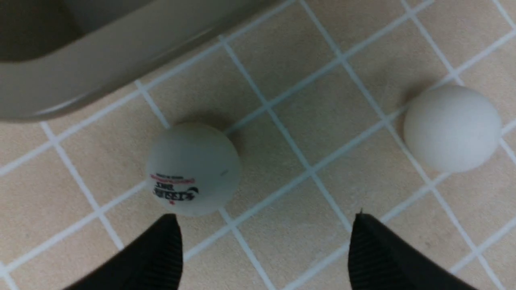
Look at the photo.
1. is the logo ball @ (193, 169) thinner than 0.7 inches across
Answer yes or no.
No
2. Work out which of the logo ball @ (193, 169) and the plain ball @ (451, 129) is closer to the camera.
logo ball
3. Give me the depth of the light coffee tablecloth @ (322, 121). Answer in inches. Digits only.
7
